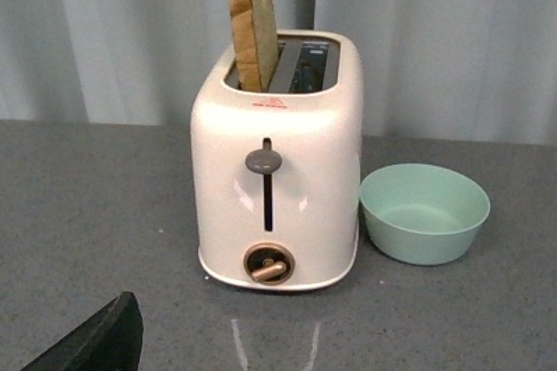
The left/right gap between the gripper fingers and the cream toaster at (277,170) measures 30 millimeters to the left.
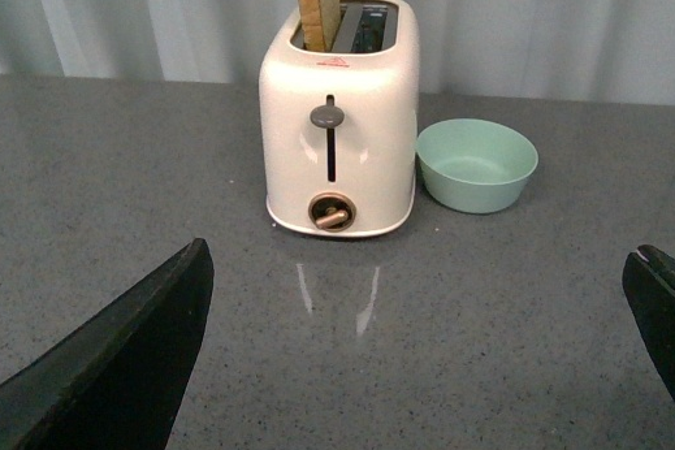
The left/right gap between the gripper fingers and the cream toaster at (338,132) measures 30 millimeters to the left.
